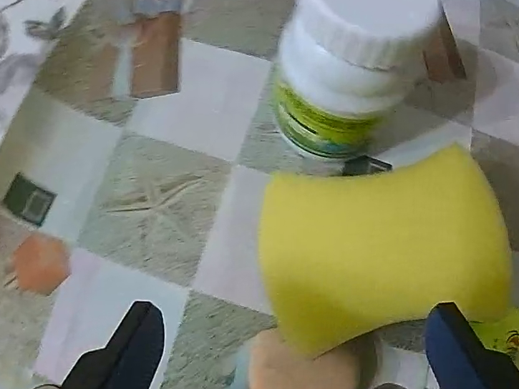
Hey, can you tell me if the yellow sponge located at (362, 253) is wider than 1 inch? Return a boolean. True
To be horizontally centred in the wrist-camera photo, does the white bottle need to move right or left? Left.
Against the white bottle, is the yellow sponge down or up in the picture? Down.
